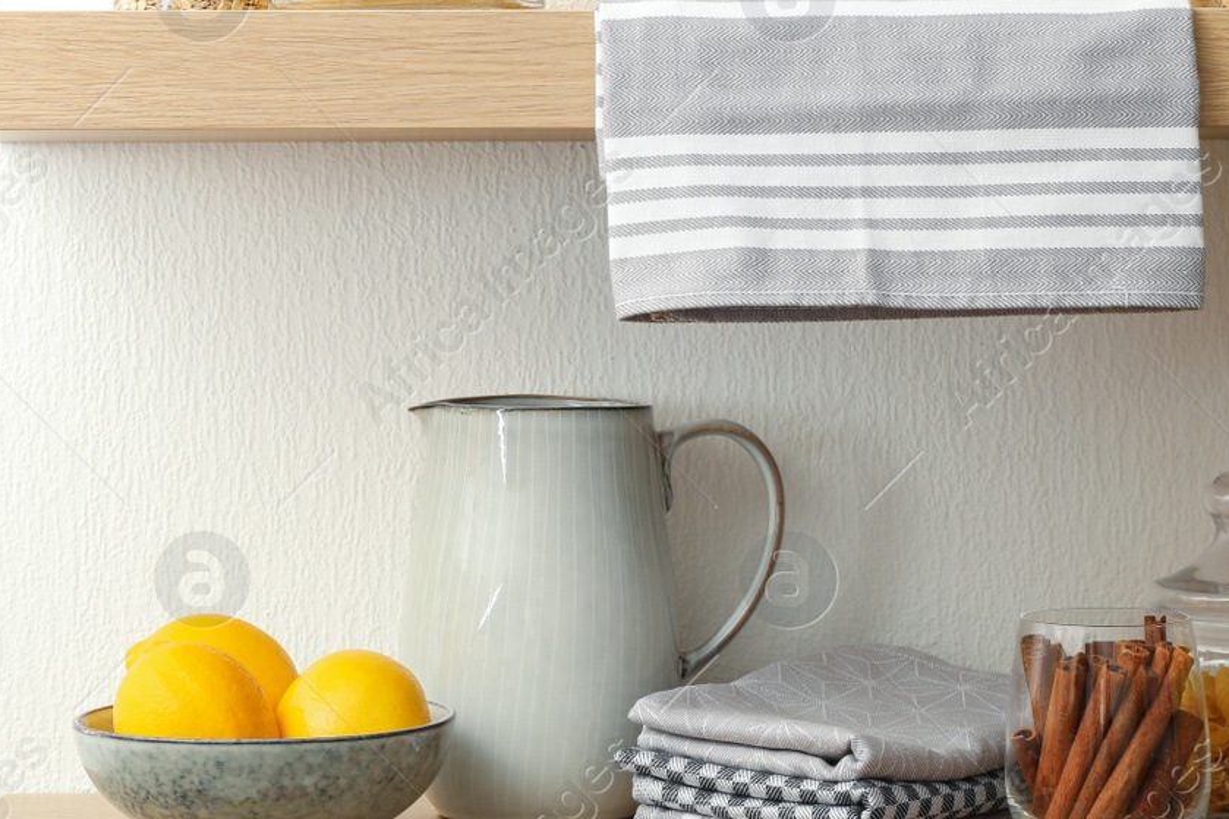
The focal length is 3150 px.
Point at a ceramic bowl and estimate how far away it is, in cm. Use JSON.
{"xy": [261, 787], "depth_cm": 131.2}
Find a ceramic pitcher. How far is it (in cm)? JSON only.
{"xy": [551, 595], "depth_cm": 140.8}
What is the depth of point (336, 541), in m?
1.52
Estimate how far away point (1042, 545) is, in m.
1.52
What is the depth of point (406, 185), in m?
1.53
